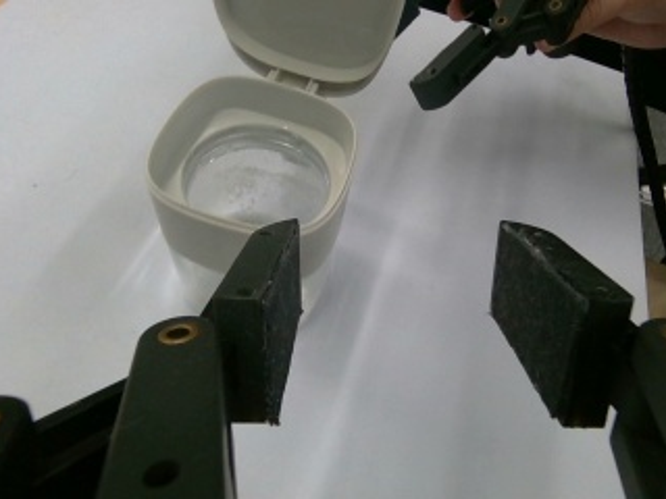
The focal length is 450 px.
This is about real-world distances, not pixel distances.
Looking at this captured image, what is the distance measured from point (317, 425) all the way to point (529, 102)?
1.013 feet

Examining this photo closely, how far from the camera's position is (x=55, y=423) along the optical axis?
0.214 feet

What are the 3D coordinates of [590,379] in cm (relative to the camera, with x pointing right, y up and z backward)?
(4.4, -2.2, -7.4)

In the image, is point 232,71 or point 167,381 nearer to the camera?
point 167,381

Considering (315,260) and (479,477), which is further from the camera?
(479,477)

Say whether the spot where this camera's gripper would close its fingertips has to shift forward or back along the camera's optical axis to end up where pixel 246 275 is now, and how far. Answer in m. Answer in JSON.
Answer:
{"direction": "back", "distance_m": 0.028}

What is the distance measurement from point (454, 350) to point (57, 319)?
21.0 centimetres

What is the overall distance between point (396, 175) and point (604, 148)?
0.184m

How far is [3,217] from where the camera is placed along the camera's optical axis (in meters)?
0.260

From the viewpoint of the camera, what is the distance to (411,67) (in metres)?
0.372

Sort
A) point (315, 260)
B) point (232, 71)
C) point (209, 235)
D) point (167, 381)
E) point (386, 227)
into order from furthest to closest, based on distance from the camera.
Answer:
point (232, 71) → point (386, 227) → point (315, 260) → point (209, 235) → point (167, 381)

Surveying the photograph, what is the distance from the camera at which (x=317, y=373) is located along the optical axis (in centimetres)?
23.6

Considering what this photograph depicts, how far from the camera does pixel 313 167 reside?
20.2cm

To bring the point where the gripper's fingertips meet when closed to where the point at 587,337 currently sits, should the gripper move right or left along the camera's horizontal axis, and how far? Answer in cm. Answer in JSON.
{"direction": "right", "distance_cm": 2.7}

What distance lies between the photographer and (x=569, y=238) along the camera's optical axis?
303 millimetres

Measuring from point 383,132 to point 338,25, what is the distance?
0.155 m

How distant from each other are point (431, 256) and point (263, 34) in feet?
0.523

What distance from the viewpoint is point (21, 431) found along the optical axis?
0.057 meters

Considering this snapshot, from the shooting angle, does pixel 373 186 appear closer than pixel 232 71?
Yes

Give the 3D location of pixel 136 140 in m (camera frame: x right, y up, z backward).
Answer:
(-0.128, 0.071, -0.299)

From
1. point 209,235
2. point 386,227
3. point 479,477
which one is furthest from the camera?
point 386,227

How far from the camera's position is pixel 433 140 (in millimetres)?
333

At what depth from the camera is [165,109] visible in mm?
317

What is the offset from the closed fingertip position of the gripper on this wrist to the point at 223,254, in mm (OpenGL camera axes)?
(-56, 0, -59)

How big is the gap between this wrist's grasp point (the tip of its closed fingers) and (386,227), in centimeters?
17.8

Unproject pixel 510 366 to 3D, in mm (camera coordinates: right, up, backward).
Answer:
(101, -66, -250)

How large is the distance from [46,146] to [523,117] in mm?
344
